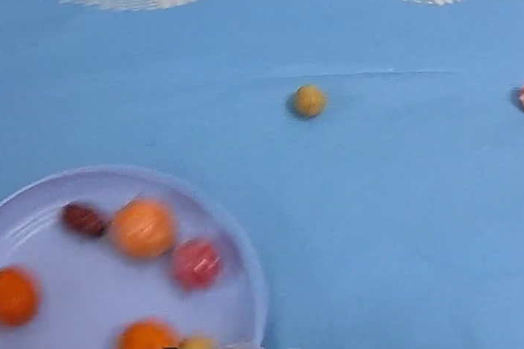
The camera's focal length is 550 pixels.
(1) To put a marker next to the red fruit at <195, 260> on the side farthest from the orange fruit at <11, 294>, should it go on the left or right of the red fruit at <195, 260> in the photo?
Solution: Right
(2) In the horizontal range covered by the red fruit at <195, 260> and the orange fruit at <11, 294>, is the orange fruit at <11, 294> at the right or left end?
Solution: Left
